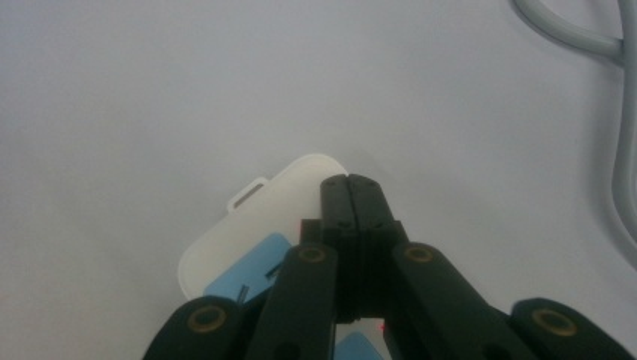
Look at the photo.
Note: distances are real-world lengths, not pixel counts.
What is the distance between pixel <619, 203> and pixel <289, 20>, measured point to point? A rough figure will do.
It comes to 16 cm.
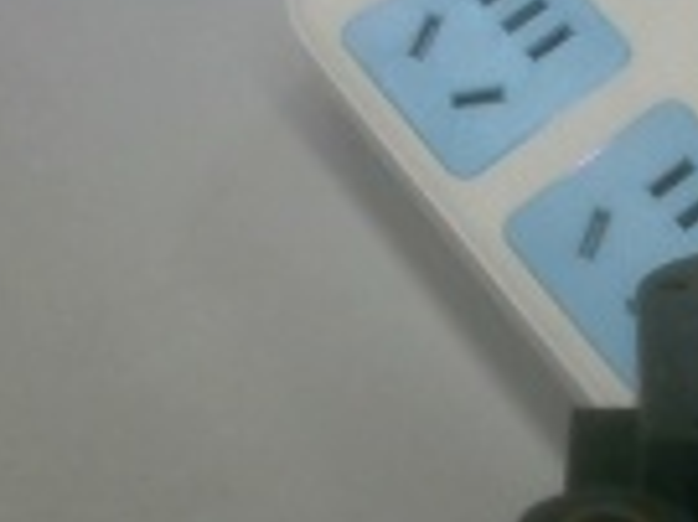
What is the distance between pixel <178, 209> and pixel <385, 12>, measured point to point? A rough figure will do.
It comes to 6 cm.
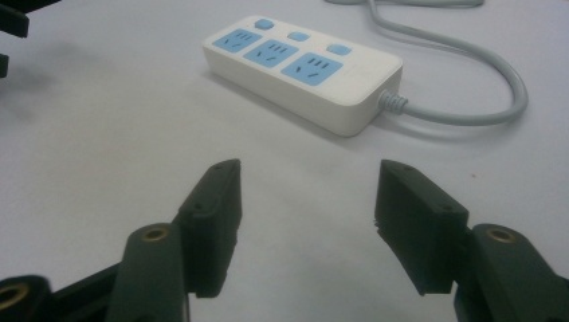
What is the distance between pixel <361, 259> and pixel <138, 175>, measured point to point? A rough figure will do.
It comes to 15 cm.
